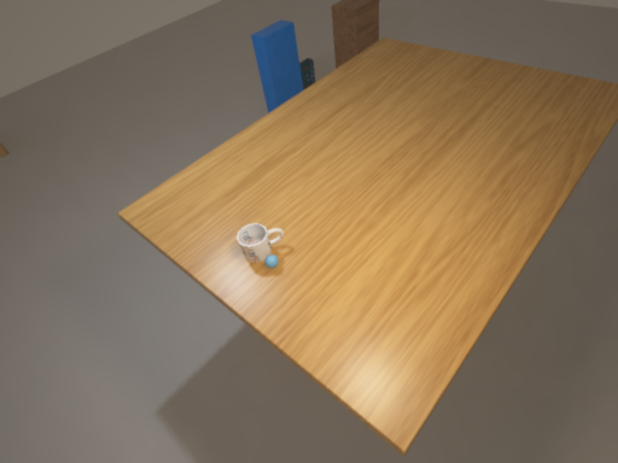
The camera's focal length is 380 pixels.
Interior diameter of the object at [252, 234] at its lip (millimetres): 67 millimetres
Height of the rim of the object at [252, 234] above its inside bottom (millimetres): 54 millimetres
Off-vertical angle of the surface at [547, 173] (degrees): 90°
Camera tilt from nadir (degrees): 43°
